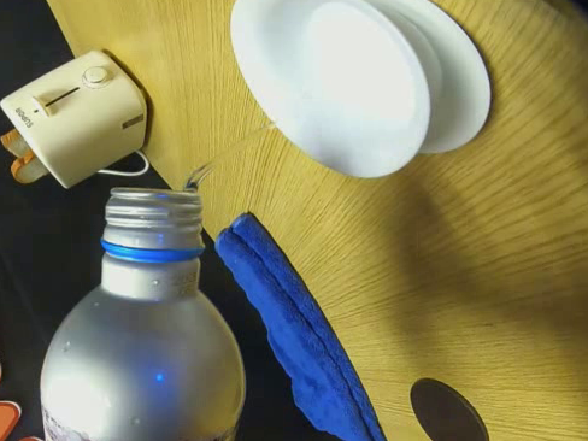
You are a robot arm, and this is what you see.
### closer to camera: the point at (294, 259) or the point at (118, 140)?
the point at (294, 259)

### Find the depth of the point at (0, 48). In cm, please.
47.8 centimeters

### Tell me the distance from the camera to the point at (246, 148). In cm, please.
27.6 centimeters

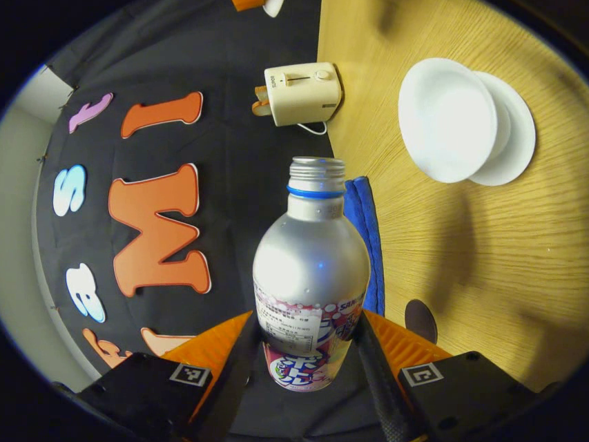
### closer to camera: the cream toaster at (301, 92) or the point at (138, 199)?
the cream toaster at (301, 92)

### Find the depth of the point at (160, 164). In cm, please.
42.2 centimeters

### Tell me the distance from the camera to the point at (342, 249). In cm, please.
8.5 centimeters

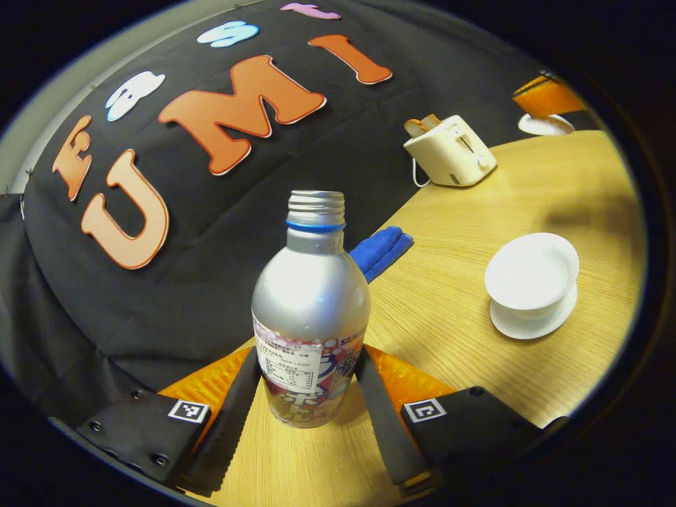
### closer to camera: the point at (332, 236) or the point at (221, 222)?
the point at (332, 236)

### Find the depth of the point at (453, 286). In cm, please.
21.2 centimeters

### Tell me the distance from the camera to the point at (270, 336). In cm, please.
8.4 centimeters

